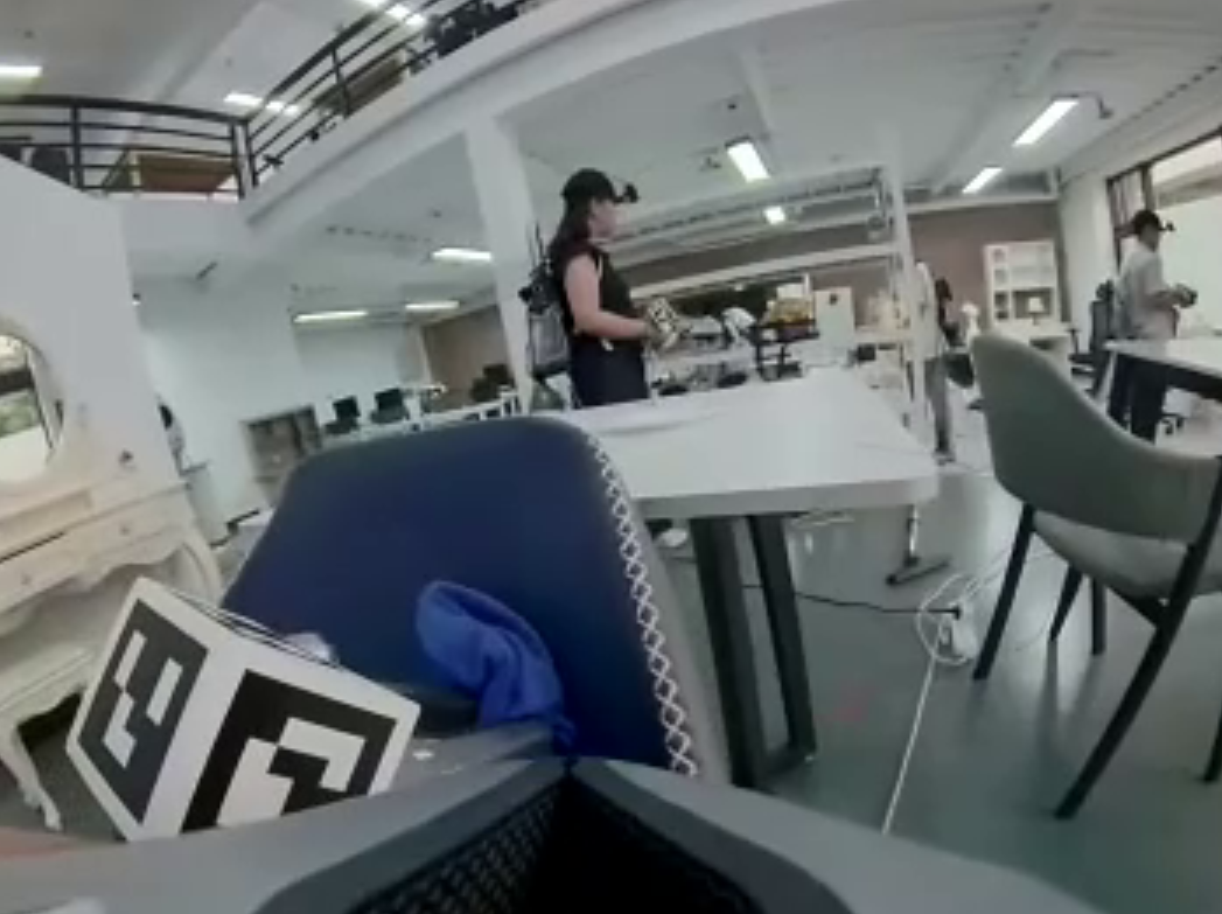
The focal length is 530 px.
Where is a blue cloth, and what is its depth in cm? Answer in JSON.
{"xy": [477, 642], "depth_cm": 26.4}
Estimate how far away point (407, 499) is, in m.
0.322
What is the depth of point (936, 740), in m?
0.940
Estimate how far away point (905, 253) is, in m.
2.109
